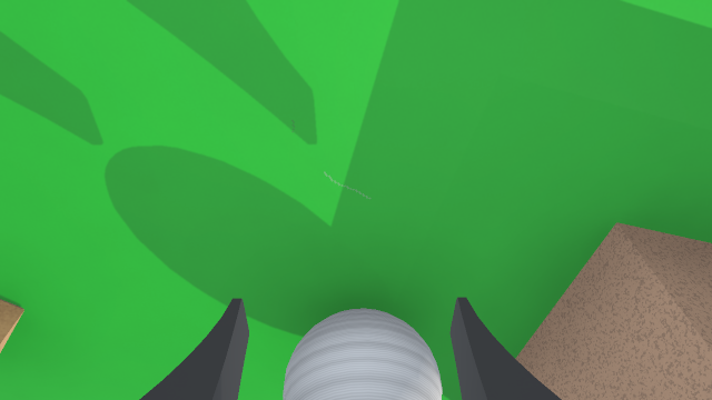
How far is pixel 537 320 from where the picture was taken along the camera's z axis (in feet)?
0.63

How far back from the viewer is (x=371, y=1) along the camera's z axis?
0.12 m

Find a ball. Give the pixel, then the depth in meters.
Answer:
[362, 360], 0.149 meters

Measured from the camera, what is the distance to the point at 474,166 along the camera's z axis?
15.0 cm

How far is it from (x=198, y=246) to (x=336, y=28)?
9.0 cm

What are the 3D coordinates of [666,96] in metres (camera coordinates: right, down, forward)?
(0.089, -0.030, 0.137)

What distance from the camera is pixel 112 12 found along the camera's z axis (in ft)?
0.40

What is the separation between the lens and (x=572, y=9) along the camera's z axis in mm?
122

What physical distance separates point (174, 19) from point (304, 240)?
8.1 centimetres

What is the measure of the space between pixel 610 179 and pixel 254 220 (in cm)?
11.8

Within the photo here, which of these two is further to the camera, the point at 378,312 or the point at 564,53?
the point at 378,312

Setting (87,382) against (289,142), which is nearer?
(289,142)

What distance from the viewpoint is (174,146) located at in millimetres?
144

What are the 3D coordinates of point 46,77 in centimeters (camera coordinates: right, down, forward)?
(-8.5, -3.4, 13.1)

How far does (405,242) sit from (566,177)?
57 mm

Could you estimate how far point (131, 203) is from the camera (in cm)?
15.6

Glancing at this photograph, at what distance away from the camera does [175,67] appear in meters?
0.13

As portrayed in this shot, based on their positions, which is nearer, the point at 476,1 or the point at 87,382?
the point at 476,1
